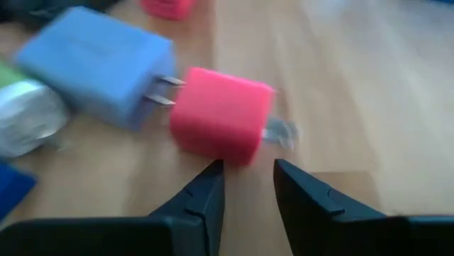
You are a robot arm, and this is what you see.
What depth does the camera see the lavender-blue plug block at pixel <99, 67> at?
10.7 cm.
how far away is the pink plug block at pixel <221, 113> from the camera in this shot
9.6 cm.
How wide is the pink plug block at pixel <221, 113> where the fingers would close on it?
3.9 cm.
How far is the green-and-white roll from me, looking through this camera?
9.4 cm.
